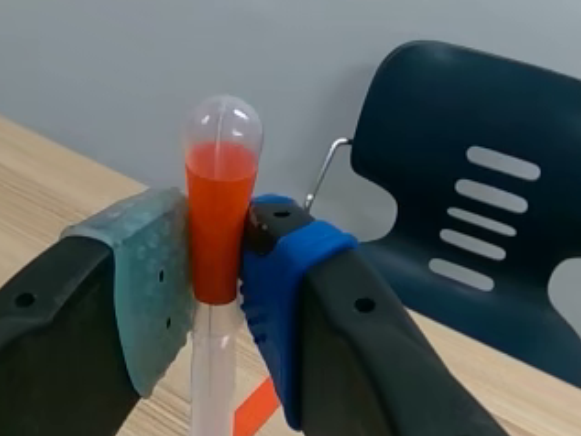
(1) How much farther from the viewer is point (248, 90) than point (169, 416)?
Solution: By about 70.5 centimetres.
(2) For point (180, 41) and point (105, 270), whose distance to the camera is larger?
Solution: Looks like point (180, 41).
(3) What depth does the camera see point (548, 416) at?
Solution: Point (548, 416) sits about 51.0 centimetres away.
(4) What's the length of the vector from point (180, 41) to point (169, 416)?
Solution: I get 75.7 centimetres.
(5) Give me the depth of point (512, 206).
Solution: It's roughly 109.6 centimetres from the lens.
(6) What is the distance between the camera and point (15, 48)?
Solution: Looks like 105.1 centimetres.
(7) What's the spatial distance between point (248, 90) and point (512, 206)?
Solution: ~44.9 centimetres
